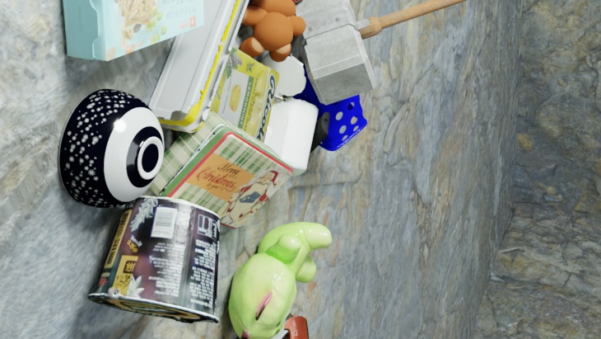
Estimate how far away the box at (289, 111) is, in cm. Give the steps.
Endpoints: (291, 55), (293, 174)
Real size: about 16.7 cm
Size in pixels = sqrt((293 - 291)^2 + (174 - 55)^2) = 119 px
Focal length: about 760 px
Depth = focal length * real size / size in pixels = 760 * 16.7 / 119 = 106.7 cm
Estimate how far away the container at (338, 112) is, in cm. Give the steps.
Endpoints: (293, 96), (363, 128)
Real size: about 11.8 cm
Size in pixels = sqrt((363 - 293)^2 + (128 - 96)^2) = 77 px
Depth = focal length * real size / size in pixels = 760 * 11.8 / 77 = 116.5 cm
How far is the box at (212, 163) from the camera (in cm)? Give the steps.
Endpoints: (171, 146), (265, 202)
Real size: about 13.3 cm
Size in pixels = sqrt((265 - 171)^2 + (202 - 146)^2) = 109 px
Depth = focal length * real size / size in pixels = 760 * 13.3 / 109 = 92.7 cm
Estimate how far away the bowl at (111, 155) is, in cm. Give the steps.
Endpoints: (110, 88), (110, 207)
Real size: about 11.9 cm
Size in pixels = 207 - 88 = 119 px
Depth = focal length * real size / size in pixels = 760 * 11.9 / 119 = 76.0 cm
